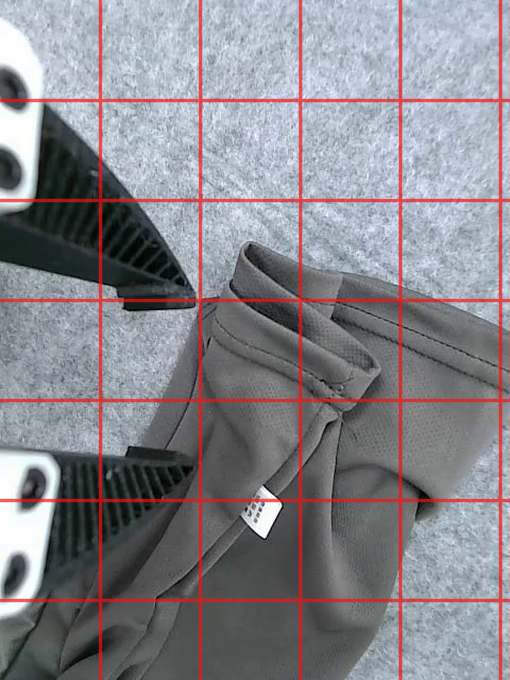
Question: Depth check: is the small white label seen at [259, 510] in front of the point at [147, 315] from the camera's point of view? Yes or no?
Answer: Yes.

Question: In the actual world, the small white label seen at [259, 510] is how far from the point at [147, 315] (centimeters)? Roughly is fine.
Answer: 10 centimeters.

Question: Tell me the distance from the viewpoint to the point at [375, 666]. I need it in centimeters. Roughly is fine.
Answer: 20 centimeters.

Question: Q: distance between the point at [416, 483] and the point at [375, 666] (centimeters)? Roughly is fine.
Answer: 9 centimeters.

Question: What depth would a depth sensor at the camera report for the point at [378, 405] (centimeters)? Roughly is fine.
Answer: 18 centimeters.

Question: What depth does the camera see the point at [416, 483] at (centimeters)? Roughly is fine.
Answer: 18 centimeters.

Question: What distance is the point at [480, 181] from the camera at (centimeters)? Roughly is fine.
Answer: 18 centimeters.

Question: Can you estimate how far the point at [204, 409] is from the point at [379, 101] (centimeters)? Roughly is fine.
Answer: 14 centimeters.

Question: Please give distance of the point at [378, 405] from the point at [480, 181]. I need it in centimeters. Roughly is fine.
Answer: 9 centimeters.

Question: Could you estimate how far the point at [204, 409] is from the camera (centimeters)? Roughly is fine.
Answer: 19 centimeters.

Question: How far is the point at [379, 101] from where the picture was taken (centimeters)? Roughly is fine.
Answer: 19 centimeters.

